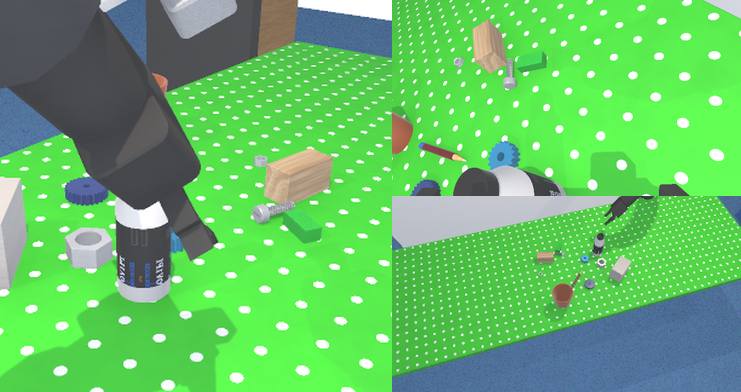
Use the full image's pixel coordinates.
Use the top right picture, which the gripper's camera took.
Would the pen seen at (440, 152) remain out ahead of the end effector after it moves 0.1 m forward? Answer in JSON.
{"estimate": true}
Estimate how far from the lens the gear seen at (499, 153) is. Answer in metres. Answer in JSON.
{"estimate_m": 0.294}
Could you tell me the side and height adjustment to line the gripper up with the bolt seen at (509, 80)? Answer in metres. Answer in JSON. Count left and up as positive.
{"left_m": 0.037, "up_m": 0.030}
To get my fingers lined up with the block seen at (531, 62), which way and how far do I move sideways? Answer in metres. Answer in JSON. Positive means left.
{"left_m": 0.005}
How far away does the block seen at (531, 62) sit from the point where this was shot? Answer in metres. Answer in JSON.
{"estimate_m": 0.338}
How far does the arm still need to advance before the fingertips are even with the bolt seen at (509, 80)? Answer in metres. Answer in JSON.
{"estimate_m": 0.231}
To center the gripper's aim on the block seen at (531, 62), which vertical direction in the camera picture? Answer in JSON.
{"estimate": "up"}
